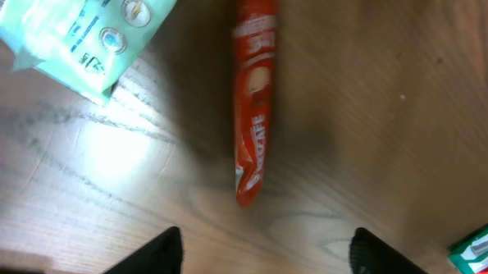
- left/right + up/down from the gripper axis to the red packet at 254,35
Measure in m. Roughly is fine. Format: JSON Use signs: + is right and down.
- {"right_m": 0.00, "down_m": -0.06}
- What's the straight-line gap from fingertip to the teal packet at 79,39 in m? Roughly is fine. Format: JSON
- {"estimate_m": 0.12}
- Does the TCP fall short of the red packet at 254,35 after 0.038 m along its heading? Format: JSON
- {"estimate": true}
